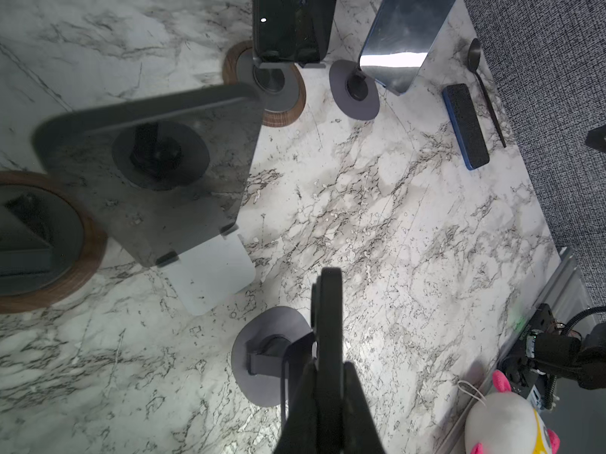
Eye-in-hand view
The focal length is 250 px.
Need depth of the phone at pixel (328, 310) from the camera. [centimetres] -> 8 cm or so.
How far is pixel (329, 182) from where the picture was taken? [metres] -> The camera is 0.31 m from pixel (329, 182).
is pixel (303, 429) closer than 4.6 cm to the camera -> no
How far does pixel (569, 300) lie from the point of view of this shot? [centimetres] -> Somewhere near 51 cm.
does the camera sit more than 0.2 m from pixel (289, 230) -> yes
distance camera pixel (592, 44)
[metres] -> That's 0.44 m.
